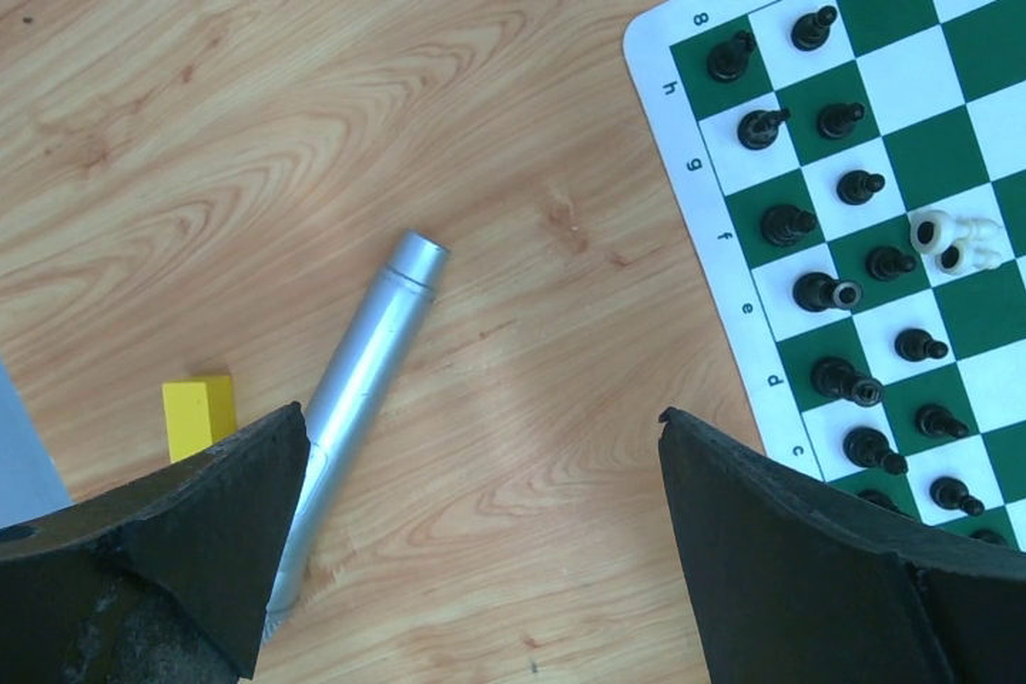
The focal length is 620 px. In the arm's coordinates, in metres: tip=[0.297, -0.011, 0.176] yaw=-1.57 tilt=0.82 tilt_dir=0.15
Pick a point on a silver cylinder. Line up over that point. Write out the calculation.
Silver cylinder: at (365, 362)
Where the gripper would land: (533, 355)
Error right in the picture ~ -0.078 m
Error up in the picture ~ -0.003 m
Picture right, in the arm's axes = (cos(yaw), sin(yaw)) = (cos(-1.57), sin(-1.57)) = (0.001, -1.000)
Picture up, in the arm's axes = (-sin(yaw), cos(yaw)) = (1.000, 0.001)
Move = error right * picture right + error up * picture up = -0.078 * (0.001, -1.000) + (-0.003) * (1.000, 0.001) = (-0.003, 0.078) m
Target = tip + move = (0.297, -0.011) + (-0.003, 0.078) = (0.294, 0.067) m
Length of the move = sqrt((-0.003)**2 + 0.078**2) = 0.078 m
Lined up before moving (within 0.02 m)? 0.078 >= 0.02, so no
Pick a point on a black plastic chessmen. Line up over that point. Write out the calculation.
Black plastic chessmen: at (840, 384)
Where the gripper would land: (533, 355)
Error right in the picture ~ 0.144 m
Error up in the picture ~ -0.008 m
Picture right, in the arm's axes = (cos(yaw), sin(yaw)) = (cos(-1.57), sin(-1.57)) = (0.001, -1.000)
Picture up, in the arm's axes = (-sin(yaw), cos(yaw)) = (1.000, 0.001)
Move = error right * picture right + error up * picture up = 0.144 * (0.001, -1.000) + (-0.008) * (1.000, 0.001) = (-0.008, -0.144) m
Target = tip + move = (0.297, -0.011) + (-0.008, -0.144) = (0.289, -0.155) m
Length of the move = sqrt((-0.008)**2 + (-0.144)**2) = 0.144 m
Lined up before moving (within 0.02 m)? 0.144 >= 0.02, so no
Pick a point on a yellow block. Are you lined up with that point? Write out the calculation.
Yellow block: at (198, 398)
Where the gripper would land: (533, 355)
Error right in the picture ~ -0.167 m
Error up in the picture ~ -0.024 m
Picture right, in the arm's axes = (cos(yaw), sin(yaw)) = (cos(-1.57), sin(-1.57)) = (0.001, -1.000)
Picture up, in the arm's axes = (-sin(yaw), cos(yaw)) = (1.000, 0.001)
Move = error right * picture right + error up * picture up = -0.167 * (0.001, -1.000) + (-0.024) * (1.000, 0.001) = (-0.024, 0.167) m
Target = tip + move = (0.297, -0.011) + (-0.024, 0.167) = (0.273, 0.156) m
Length of the move = sqrt((-0.024)**2 + 0.167**2) = 0.169 m
Lined up (within 0.02 m)? 0.169 >= 0.02, so no
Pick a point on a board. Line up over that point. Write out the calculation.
Board: at (958, 67)
Where the gripper would land: (533, 355)
Error right in the picture ~ 0.187 m
Error up in the picture ~ 0.135 m
Picture right, in the arm's axes = (cos(yaw), sin(yaw)) = (cos(-1.57), sin(-1.57)) = (0.001, -1.000)
Picture up, in the arm's axes = (-sin(yaw), cos(yaw)) = (1.000, 0.001)
Move = error right * picture right + error up * picture up = 0.187 * (0.001, -1.000) + 0.135 * (1.000, 0.001) = (0.135, -0.187) m
Target = tip + move = (0.297, -0.011) + (0.135, -0.187) = (0.432, -0.198) m
Length of the move = sqrt(0.135**2 + (-0.187)**2) = 0.231 m
Lined up before moving (within 0.02 m)? 0.231 >= 0.02, so no
